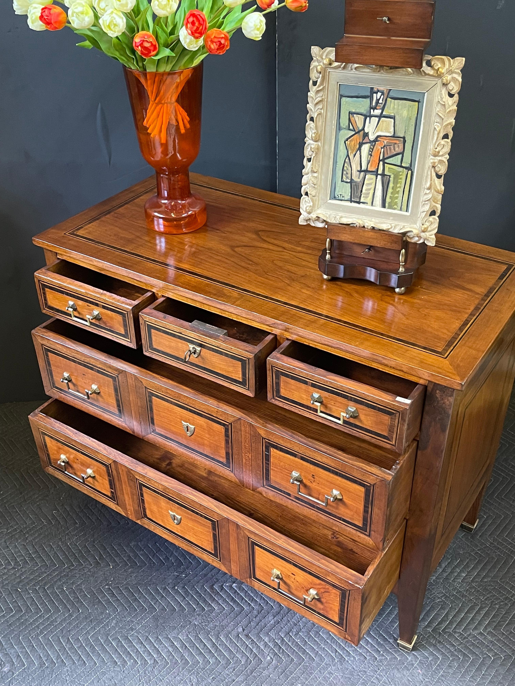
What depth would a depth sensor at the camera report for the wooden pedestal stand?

about 240 cm

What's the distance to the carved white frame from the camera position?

about 224 cm

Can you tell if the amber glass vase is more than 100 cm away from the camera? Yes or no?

yes

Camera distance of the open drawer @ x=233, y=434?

about 250 cm

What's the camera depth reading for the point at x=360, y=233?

about 237 cm

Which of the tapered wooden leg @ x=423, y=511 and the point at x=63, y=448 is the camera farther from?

the point at x=63, y=448

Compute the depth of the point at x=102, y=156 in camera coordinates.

about 316 cm

